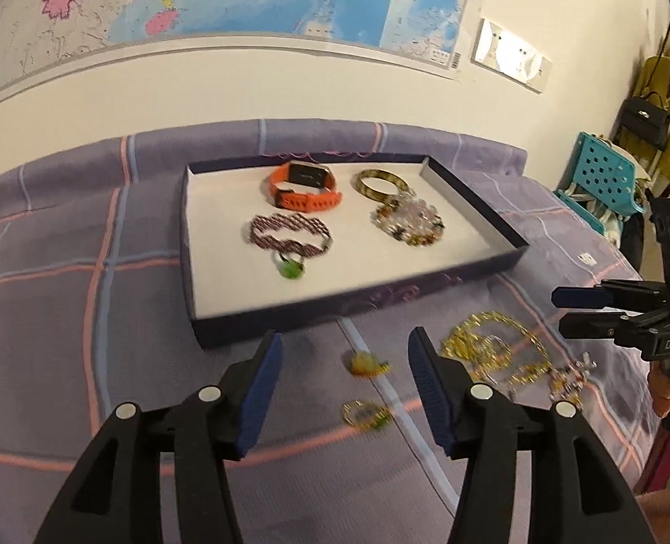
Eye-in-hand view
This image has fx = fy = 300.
[INFO] point-to-point distance the blue crate located at (595, 178)–the dark box lid tray located at (468, 198): 73.2cm.
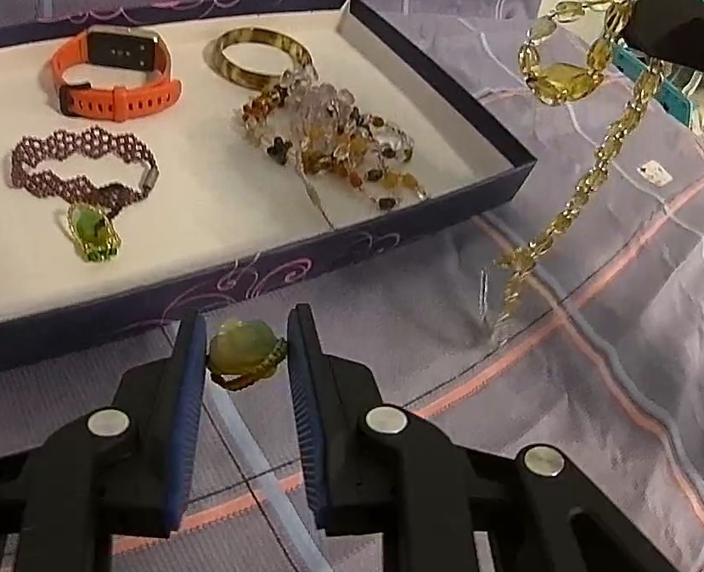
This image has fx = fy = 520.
[INFO] point-to-point distance the spot at (194, 281)–the spot at (228, 8): 21.1cm.
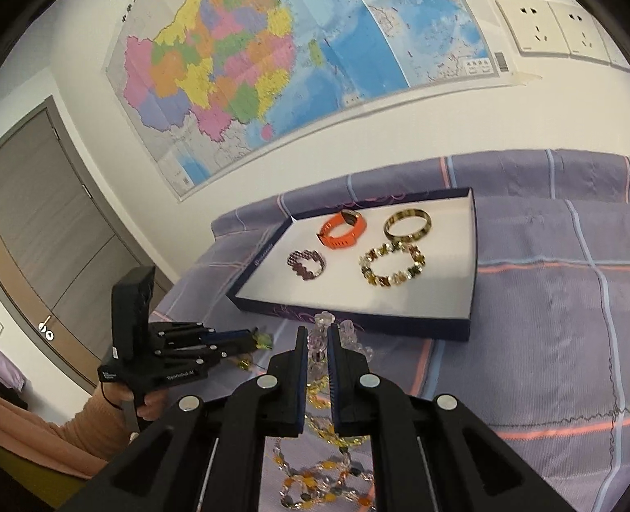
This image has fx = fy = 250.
[INFO] point-to-point distance the spot at (113, 227)–the map located at (273, 71): 137.0cm.
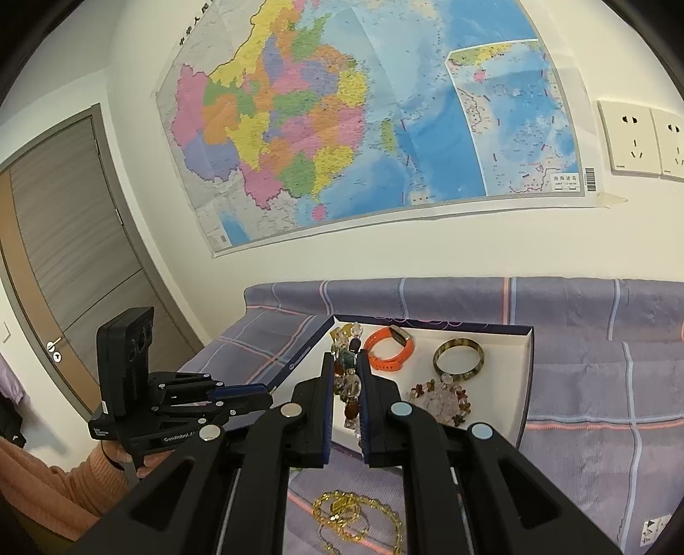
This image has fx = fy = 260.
[INFO] point-to-point distance the tray located at (528, 384)–the spot at (535, 121): 28.2cm.
